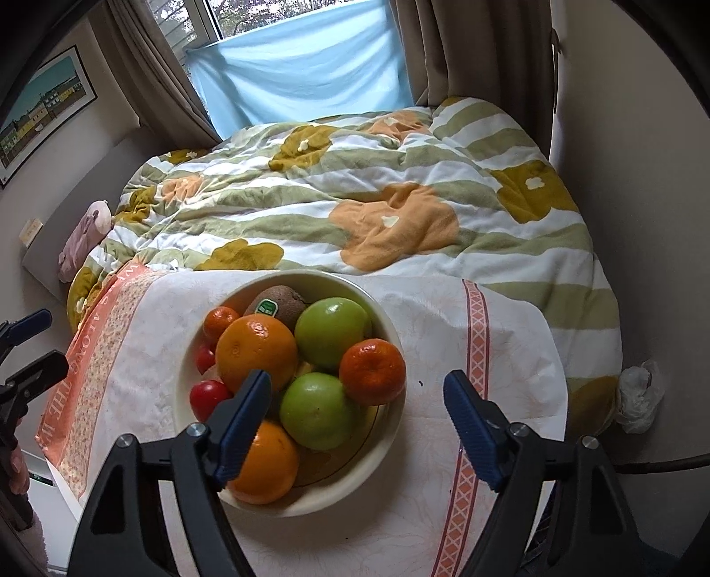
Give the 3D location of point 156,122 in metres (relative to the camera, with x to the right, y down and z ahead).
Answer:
(-1.162, -1.054, 0.992)

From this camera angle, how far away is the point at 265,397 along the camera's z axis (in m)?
0.11

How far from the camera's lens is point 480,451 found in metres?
0.07

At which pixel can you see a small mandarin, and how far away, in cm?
[372, 372], 14.8 cm

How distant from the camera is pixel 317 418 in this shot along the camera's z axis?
145 millimetres

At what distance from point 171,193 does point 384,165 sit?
0.88 m

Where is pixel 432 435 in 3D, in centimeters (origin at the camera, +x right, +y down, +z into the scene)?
(5.4, 9.3, 17.0)

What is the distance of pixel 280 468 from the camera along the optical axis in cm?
13.2

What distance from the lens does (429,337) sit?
0.21 metres

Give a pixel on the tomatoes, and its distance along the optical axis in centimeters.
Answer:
(209,399), 14.4 centimeters

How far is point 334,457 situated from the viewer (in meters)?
0.17

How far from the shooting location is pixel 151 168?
3.132ft

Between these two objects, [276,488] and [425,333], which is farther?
[425,333]

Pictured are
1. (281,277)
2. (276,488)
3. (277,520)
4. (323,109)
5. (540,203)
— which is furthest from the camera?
(323,109)

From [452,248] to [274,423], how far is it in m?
0.44

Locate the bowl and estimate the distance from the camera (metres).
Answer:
(386, 319), 0.189 metres

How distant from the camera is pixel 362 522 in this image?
144 mm

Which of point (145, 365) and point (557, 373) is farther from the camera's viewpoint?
point (145, 365)

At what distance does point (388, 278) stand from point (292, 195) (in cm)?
52.0

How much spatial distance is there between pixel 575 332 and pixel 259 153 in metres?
1.07
